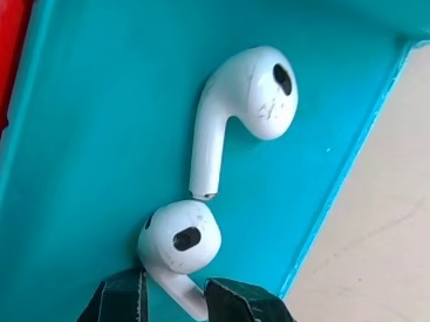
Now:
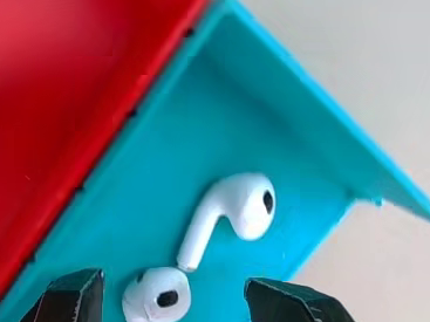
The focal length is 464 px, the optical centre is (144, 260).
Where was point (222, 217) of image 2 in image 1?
[230, 118]
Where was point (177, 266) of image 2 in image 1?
[192, 196]
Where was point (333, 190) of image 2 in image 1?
[376, 40]
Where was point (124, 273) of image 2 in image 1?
[132, 222]
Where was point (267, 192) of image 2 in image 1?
[279, 69]
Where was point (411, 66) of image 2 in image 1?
out of view
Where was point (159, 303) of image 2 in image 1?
[178, 247]
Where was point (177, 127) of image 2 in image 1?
[139, 16]
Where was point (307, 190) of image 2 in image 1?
[339, 52]
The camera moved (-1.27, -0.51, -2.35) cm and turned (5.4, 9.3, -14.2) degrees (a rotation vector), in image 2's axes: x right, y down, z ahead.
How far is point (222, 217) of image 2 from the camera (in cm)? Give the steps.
Match in image 1: (230, 118)
Lens distortion: small
Corrected for the turn = (230, 118) rotated by (-5.4, -9.3, 14.2) degrees = (179, 182)
Parallax in x = 179 − 222 = -43 px
Pixels from centre = 179 − 144 = 35 px
Depth = (focal length × move right − pixels from centre × move ahead) / parallax = (464 × (-1.27) − 35 × (-2.35)) / (-43) = (-589.28 − (-82.25)) / (-43) = -507.03 / (-43) = 11.8 cm
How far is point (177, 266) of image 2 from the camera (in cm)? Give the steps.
Match in image 1: (192, 196)
Lens distortion: small
Corrected for the turn = (192, 196) rotated by (-5.4, -9.3, 14.2) degrees = (126, 244)
Parallax in x = 126 − 177 = -51 px
Pixels from centre = 126 − 144 = -18 px
Depth = (focal length × move right − pixels from centre × move ahead) / parallax = (464 × (-1.27) − (-18) × (-2.35)) / (-51) = (-589.28 − 42.3) / (-51) = -631.58 / (-51) = 12.4 cm
